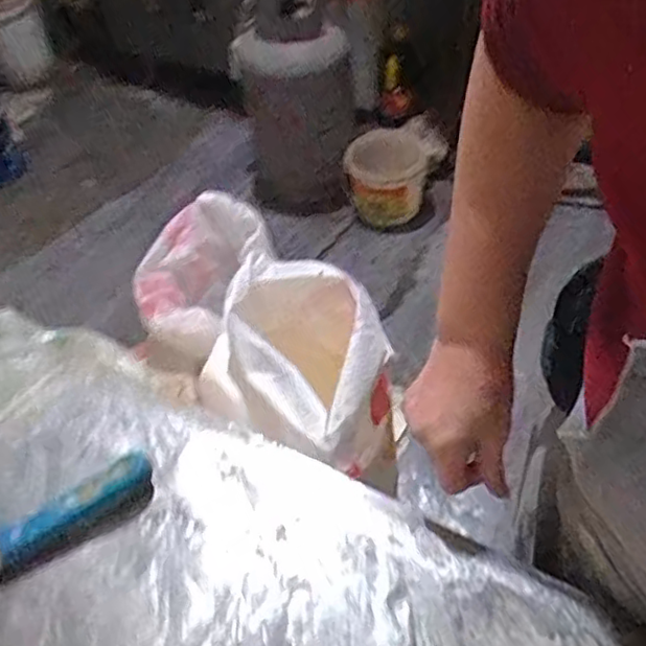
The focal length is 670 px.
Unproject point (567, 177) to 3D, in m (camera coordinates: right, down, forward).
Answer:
(0.174, -0.104, 0.465)

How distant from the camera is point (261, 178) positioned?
1967 mm

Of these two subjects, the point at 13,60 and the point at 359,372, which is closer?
the point at 359,372

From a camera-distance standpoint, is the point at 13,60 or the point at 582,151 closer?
the point at 582,151

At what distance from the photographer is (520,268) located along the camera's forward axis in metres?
0.47

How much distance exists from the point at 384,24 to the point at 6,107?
52.87 inches

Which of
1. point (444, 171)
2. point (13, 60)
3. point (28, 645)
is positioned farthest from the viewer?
point (13, 60)

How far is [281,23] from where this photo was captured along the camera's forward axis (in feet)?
5.24

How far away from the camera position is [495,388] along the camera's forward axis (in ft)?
1.50

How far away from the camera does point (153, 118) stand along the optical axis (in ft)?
8.35

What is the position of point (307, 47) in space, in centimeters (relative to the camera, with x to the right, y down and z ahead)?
(-3.8, -69.2, 165.8)

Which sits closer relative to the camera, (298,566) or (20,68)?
(298,566)

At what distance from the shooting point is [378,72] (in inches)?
73.65

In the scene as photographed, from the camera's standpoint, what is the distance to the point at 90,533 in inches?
19.64

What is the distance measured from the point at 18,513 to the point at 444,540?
1.024ft

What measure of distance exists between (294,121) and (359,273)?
446mm

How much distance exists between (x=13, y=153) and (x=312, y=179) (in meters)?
1.17

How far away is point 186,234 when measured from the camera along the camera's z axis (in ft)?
4.13

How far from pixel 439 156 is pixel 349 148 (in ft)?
0.85

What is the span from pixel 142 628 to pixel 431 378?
252mm

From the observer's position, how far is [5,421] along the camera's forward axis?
58.4 cm

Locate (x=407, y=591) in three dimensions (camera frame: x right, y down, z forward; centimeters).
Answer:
(5.6, 17.7, 45.2)

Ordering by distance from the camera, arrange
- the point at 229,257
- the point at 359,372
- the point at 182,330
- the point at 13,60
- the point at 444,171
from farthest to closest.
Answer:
the point at 13,60
the point at 444,171
the point at 229,257
the point at 182,330
the point at 359,372
